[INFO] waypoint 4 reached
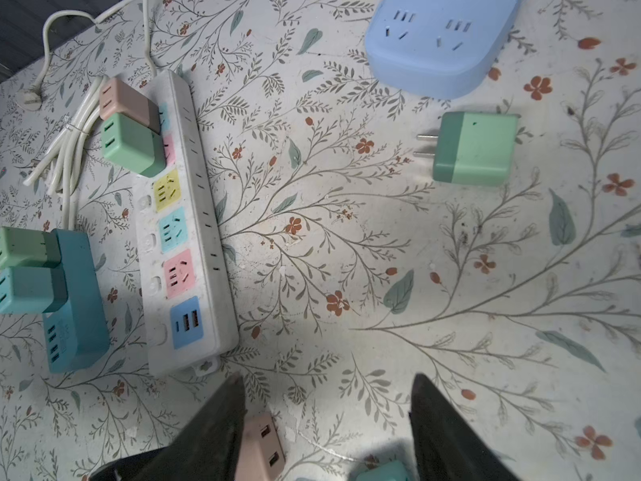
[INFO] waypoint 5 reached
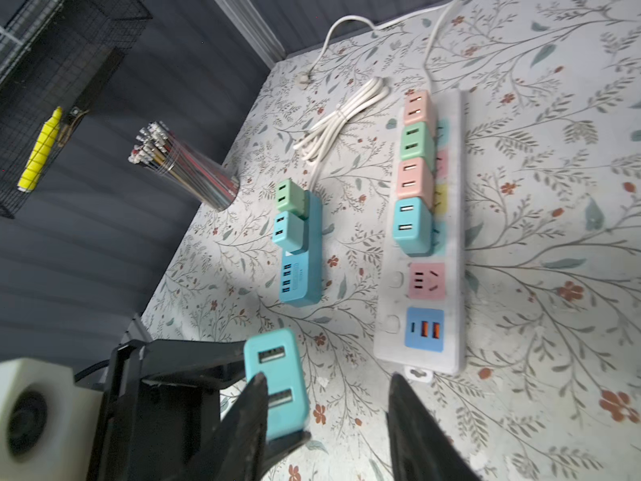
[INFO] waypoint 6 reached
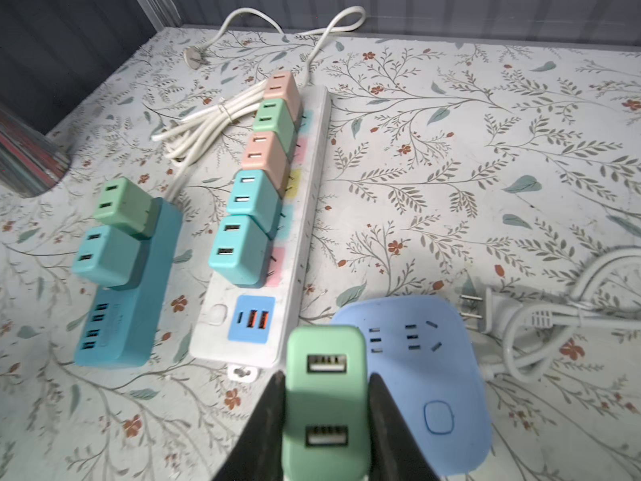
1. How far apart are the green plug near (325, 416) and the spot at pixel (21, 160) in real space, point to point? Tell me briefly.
52.7 cm
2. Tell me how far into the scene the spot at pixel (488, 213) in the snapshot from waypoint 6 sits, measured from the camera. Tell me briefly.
Close to 24.2 cm.
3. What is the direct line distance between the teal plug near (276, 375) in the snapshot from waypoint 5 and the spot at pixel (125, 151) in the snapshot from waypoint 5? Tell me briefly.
roughly 65.6 cm
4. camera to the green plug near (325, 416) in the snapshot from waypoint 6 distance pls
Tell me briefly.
It's about 8.1 cm away.
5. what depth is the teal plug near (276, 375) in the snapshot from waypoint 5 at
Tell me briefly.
Somewhere near 12.5 cm.
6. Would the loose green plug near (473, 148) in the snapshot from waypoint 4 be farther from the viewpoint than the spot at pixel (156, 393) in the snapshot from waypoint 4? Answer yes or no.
no
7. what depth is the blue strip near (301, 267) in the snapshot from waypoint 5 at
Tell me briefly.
That's 36.3 cm.
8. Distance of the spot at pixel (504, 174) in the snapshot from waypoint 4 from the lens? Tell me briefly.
It's roughly 16.5 cm from the lens.
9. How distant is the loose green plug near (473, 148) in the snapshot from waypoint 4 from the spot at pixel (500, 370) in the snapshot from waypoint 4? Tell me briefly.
My estimate is 13.3 cm.
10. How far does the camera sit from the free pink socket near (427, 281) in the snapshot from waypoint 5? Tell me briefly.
About 25.9 cm from the camera.
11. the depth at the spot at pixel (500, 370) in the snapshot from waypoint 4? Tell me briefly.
Looks like 16.8 cm.
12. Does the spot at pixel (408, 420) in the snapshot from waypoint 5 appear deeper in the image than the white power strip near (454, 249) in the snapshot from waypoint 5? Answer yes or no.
no
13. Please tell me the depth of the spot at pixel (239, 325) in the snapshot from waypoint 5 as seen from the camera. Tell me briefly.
The spot at pixel (239, 325) in the snapshot from waypoint 5 sits about 43.7 cm away.
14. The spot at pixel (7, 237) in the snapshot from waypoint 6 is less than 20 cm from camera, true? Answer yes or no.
no
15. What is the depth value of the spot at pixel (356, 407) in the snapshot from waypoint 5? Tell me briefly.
28.5 cm, roughly.
